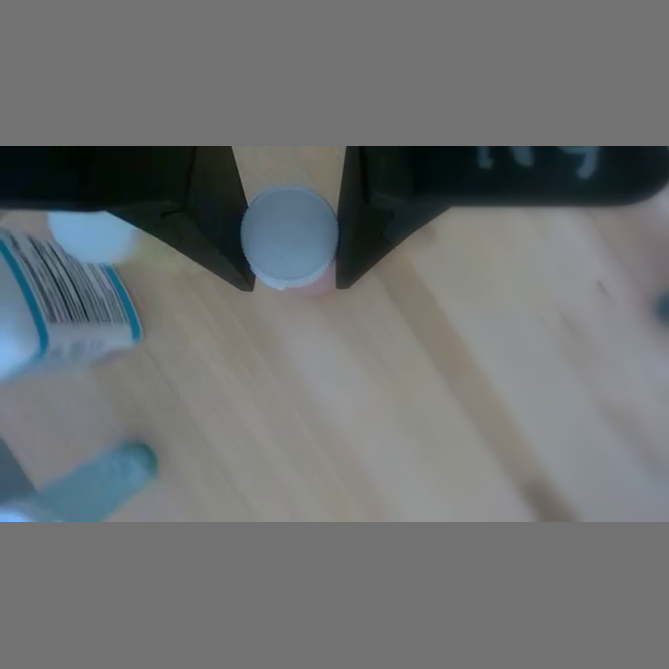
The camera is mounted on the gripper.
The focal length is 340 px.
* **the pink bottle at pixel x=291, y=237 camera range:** 8.7 cm.
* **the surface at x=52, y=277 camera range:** 11.5 cm.
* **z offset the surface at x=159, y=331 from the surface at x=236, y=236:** 7.3 cm.
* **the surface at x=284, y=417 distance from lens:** 15.8 cm.
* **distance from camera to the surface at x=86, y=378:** 16.2 cm.
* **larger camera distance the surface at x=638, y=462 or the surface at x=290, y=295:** The surface at x=638, y=462.
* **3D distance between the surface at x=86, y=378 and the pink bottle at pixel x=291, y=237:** 14.0 cm.
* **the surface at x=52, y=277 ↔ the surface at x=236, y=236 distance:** 7.7 cm.
